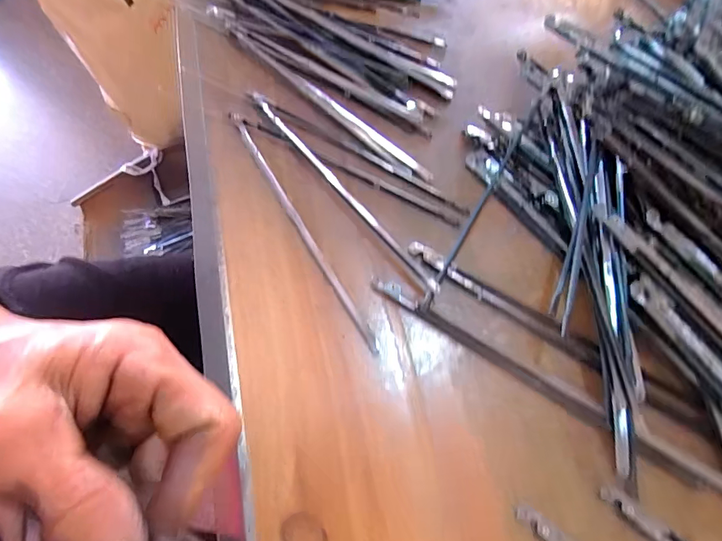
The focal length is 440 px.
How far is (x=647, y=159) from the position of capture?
0.770 feet

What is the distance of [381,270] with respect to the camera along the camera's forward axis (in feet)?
0.799

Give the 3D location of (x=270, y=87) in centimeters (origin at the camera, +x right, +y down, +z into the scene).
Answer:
(-6.4, -12.8, 30.6)

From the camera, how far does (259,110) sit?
0.950ft

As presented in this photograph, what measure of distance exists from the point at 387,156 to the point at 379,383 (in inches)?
5.50

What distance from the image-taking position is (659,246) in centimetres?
22.0

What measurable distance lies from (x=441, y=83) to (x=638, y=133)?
0.125 metres

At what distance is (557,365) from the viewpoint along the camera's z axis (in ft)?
0.726

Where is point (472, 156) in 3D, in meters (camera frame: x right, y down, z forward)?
(0.068, -0.070, 0.273)

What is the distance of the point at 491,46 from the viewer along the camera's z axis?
0.317 meters

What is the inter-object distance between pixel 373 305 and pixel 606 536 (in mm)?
143

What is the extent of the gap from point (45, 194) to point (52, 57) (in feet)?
1.763

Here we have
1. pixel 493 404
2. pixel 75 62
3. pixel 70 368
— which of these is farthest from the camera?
pixel 75 62

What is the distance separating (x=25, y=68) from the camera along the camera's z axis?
134.1cm

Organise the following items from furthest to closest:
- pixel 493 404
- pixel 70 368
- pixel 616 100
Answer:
1. pixel 616 100
2. pixel 493 404
3. pixel 70 368

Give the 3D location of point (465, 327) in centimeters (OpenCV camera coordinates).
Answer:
(5.4, 2.9, 22.9)

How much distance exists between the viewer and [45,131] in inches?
48.33

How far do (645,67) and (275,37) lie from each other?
23.4 centimetres

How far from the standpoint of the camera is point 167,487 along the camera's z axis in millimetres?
138

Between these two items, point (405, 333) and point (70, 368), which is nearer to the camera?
point (70, 368)

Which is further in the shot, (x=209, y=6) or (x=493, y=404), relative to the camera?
(x=209, y=6)

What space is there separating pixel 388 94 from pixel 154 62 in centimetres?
62.6

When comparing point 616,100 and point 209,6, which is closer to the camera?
point 616,100
